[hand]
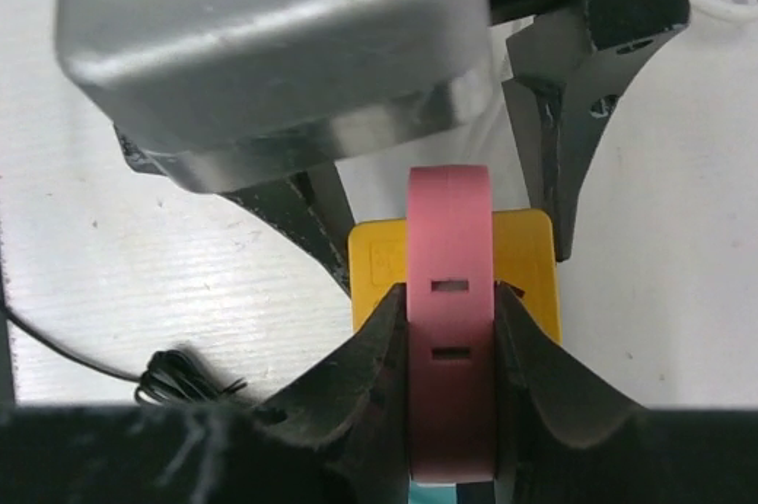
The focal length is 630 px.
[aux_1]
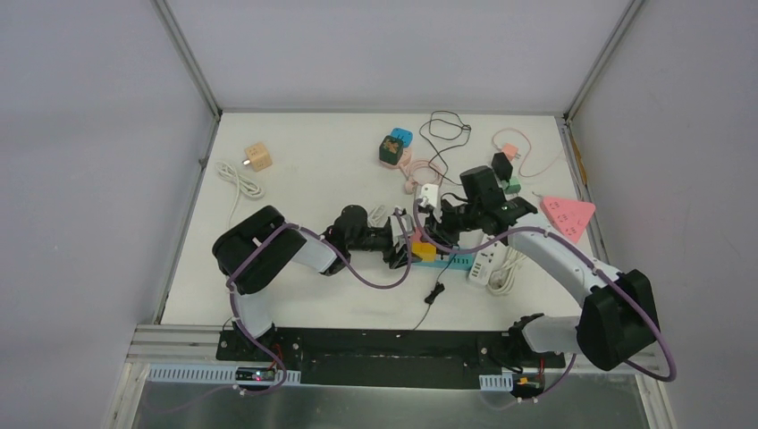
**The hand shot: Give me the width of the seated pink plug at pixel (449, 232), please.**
1.5 cm

